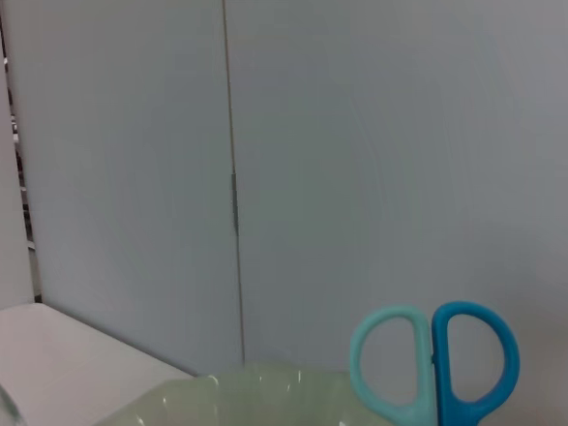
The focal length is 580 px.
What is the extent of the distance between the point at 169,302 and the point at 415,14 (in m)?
0.37

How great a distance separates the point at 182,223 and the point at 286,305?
137 millimetres

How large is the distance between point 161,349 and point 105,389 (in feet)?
0.24

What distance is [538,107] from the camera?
0.30 metres

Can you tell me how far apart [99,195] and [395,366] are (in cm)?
37.9

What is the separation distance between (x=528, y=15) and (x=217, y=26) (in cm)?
24.2

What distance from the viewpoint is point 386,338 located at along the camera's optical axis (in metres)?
0.40

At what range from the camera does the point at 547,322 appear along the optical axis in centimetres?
32.3

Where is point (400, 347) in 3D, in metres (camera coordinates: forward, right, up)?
(0.397, 0.078, -0.091)

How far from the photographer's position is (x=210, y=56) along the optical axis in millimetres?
469

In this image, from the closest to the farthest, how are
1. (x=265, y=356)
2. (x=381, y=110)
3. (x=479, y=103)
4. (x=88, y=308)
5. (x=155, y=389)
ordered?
(x=479, y=103)
(x=381, y=110)
(x=155, y=389)
(x=265, y=356)
(x=88, y=308)

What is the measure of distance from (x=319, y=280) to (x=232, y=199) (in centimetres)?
10.5

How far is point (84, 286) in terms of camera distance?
69.7 centimetres

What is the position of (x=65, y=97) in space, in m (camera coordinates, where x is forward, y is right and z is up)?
(0.639, -0.235, 0.125)

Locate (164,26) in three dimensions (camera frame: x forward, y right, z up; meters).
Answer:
(0.501, -0.101, 0.158)

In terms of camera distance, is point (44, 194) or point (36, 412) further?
point (44, 194)

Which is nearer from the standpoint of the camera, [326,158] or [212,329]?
[326,158]

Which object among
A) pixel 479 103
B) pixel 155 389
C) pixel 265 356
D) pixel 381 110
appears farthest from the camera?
pixel 265 356

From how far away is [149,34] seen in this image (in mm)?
518

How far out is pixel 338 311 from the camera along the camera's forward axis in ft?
1.41

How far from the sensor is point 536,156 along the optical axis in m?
0.31

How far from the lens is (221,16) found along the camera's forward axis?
0.45m
